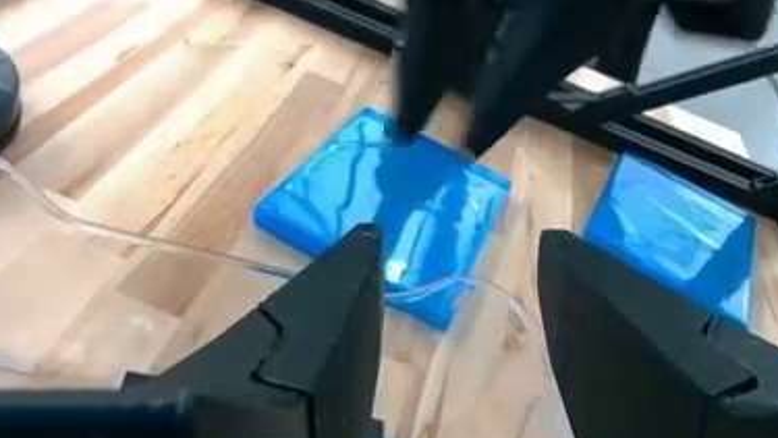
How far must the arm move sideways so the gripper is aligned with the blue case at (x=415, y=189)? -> left: 1.0 centimeters
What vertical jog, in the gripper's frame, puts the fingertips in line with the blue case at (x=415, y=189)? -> down: 14.3 centimeters
